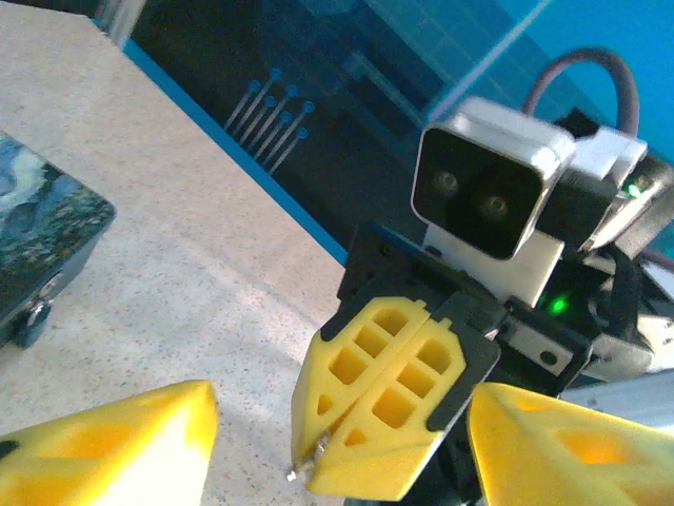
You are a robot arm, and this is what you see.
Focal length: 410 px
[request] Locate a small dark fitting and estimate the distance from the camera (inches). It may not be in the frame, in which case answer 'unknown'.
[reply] column 37, row 312, 11 in
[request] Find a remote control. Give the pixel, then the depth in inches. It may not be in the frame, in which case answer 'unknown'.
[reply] unknown
